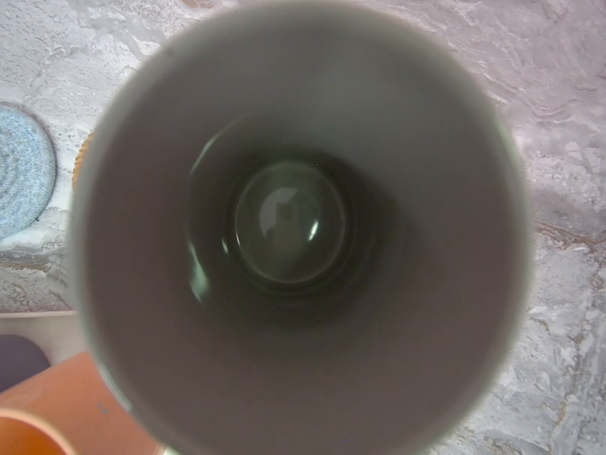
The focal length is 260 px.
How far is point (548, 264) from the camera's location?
0.715ft

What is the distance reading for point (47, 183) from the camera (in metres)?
0.195

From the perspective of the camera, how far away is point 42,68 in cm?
20.4

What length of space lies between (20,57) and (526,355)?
1.575 feet

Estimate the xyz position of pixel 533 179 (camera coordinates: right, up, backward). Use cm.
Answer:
(19.0, 3.7, -22.0)

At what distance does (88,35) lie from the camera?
20.7cm

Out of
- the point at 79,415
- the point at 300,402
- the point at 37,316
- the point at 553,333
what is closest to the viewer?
the point at 300,402

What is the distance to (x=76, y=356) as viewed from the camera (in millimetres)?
156

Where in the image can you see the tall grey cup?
(294,220)

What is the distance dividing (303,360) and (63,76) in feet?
0.940

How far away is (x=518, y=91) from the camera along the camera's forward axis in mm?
223

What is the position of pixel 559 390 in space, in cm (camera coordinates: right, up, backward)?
(20.2, -12.0, -21.5)

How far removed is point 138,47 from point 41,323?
0.226 m

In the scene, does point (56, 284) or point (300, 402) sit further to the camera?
point (56, 284)

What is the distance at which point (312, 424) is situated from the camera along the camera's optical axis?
2.49 inches

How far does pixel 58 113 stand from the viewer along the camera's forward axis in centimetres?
20.3

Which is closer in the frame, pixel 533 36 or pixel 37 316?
pixel 37 316

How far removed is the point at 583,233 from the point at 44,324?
440 mm
